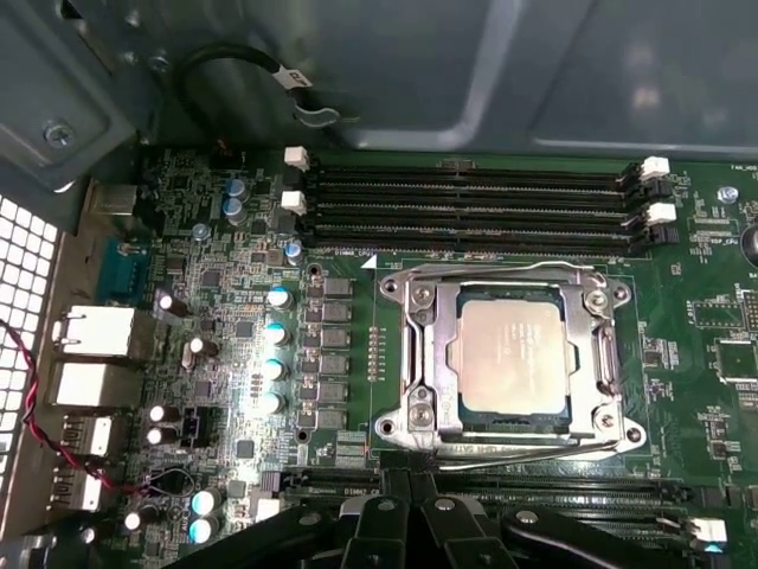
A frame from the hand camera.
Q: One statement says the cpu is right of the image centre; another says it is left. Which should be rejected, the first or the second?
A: The second
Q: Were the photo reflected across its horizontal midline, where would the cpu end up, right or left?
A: Right
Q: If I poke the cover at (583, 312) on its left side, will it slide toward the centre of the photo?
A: No
